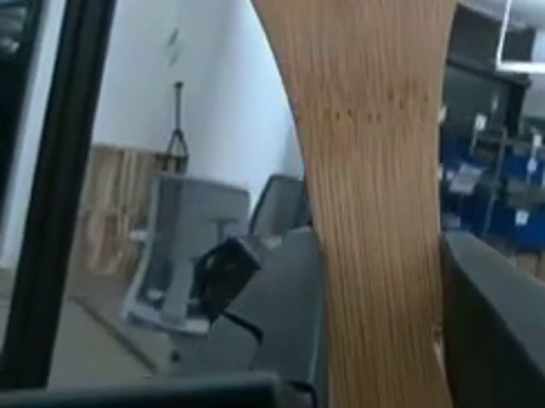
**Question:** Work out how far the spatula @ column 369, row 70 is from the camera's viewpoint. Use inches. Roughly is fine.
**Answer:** 4 inches or so.

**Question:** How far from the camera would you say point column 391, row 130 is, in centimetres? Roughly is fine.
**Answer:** Its depth is about 10 centimetres.

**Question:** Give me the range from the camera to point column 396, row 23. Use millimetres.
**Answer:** About 96 millimetres from the camera.

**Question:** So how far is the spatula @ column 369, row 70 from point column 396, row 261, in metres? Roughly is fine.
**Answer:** I'd say 0.03 metres.

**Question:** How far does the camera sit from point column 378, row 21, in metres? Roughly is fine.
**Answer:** 0.10 metres from the camera.

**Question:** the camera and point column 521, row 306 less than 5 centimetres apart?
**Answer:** no

